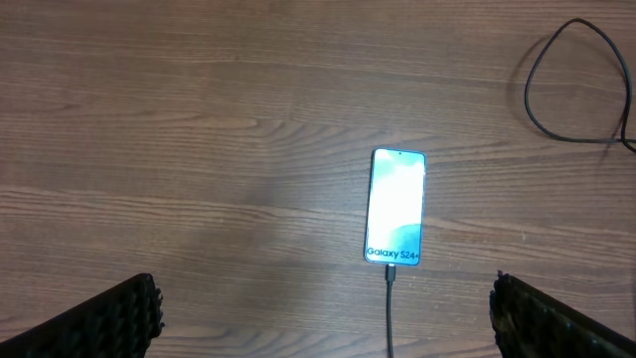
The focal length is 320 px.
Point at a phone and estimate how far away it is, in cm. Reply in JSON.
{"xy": [395, 207], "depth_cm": 44.5}
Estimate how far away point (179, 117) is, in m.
0.457
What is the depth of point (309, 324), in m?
0.423
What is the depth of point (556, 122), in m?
0.486
